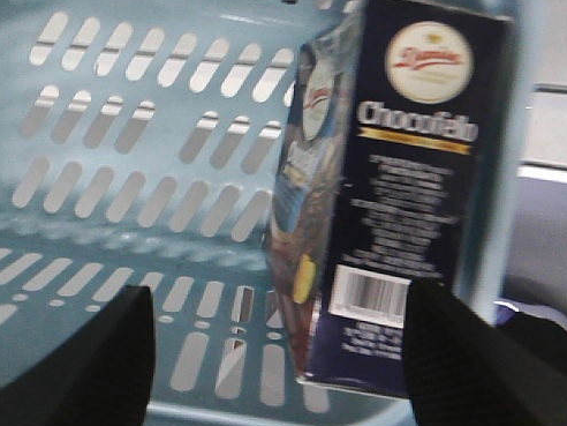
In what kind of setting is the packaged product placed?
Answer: It is inside a light blue plastic basket with slotted openings.
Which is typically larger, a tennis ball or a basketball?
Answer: A basketball is typically larger than a tennis ball.
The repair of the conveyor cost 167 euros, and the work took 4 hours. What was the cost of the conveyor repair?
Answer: The conveyor repair cost 167 euros.
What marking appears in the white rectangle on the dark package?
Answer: A barcode.
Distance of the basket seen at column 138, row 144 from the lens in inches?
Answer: 12.2
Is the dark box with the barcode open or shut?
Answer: It appears shut.
